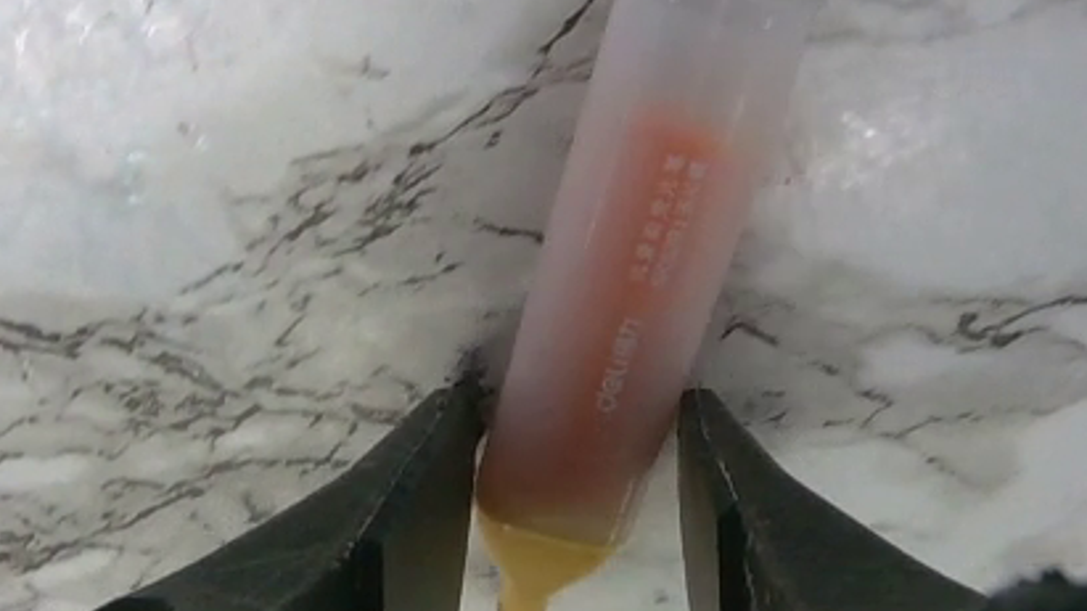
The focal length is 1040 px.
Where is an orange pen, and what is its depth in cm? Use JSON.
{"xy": [646, 202], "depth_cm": 12.9}
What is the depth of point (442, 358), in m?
0.150
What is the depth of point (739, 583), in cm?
8.3
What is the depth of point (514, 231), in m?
0.142
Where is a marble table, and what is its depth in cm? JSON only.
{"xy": [80, 33], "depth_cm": 13.1}
